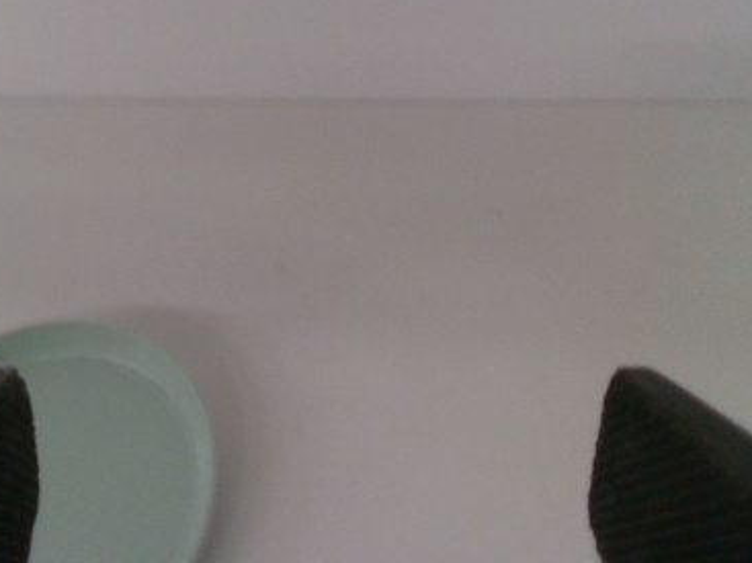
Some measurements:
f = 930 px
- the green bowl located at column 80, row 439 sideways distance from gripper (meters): 0.106 to the left
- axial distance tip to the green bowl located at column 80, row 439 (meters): 0.319
